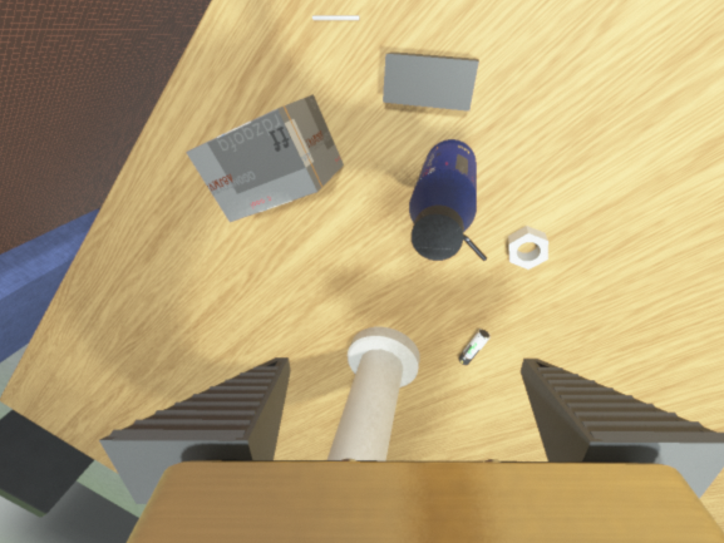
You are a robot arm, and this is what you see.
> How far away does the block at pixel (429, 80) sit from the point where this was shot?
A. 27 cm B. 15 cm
A
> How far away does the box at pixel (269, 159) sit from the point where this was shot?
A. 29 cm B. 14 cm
A
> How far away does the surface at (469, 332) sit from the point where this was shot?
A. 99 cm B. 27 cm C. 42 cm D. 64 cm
C
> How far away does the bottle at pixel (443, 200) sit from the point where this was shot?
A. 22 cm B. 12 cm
A
